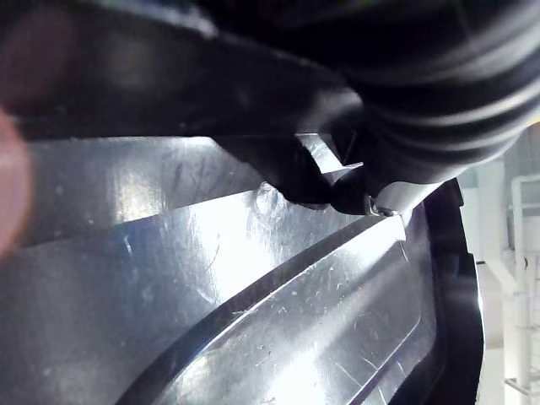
How far back from the lens is the spot at pixel x=25, y=277? No need to be exact. Answer: ~6 centimeters
How far back from the lens is the spot at pixel x=106, y=389? No need to be exact. Answer: ~7 centimeters
what is distance between the spot at pixel x=170, y=140 and the spot at pixel x=106, y=389
No need to be exact. Answer: ~7 centimeters
please estimate depth for the spot at pixel x=268, y=309
No need to be exact. Answer: ~10 centimeters
Is the camera more than 10 centimeters away from the spot at pixel x=202, y=168? Write 1 for yes and 0 for no. Answer: 0
Tell me the distance between the camera and the spot at pixel x=124, y=125. No need to be exact. Answer: ~7 centimeters
Let me know the depth of the spot at pixel x=56, y=266. No need to be exact. Answer: ~6 centimeters
From where this photo was taken, how far away is the spot at pixel x=170, y=140? No need to be exact. Answer: ~8 centimeters
